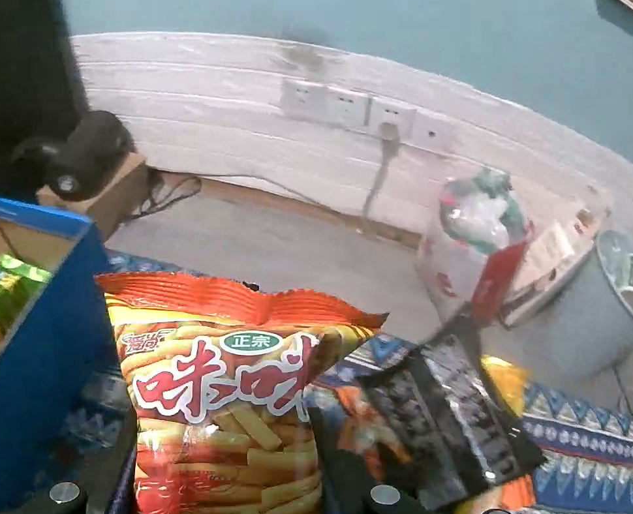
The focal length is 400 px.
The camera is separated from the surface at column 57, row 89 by 0.733 m.
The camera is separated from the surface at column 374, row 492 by 0.074 m.
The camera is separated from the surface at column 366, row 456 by 0.218 m.
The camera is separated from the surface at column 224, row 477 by 0.073 m.
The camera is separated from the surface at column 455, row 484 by 0.193 m.
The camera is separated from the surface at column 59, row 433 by 0.235 m.
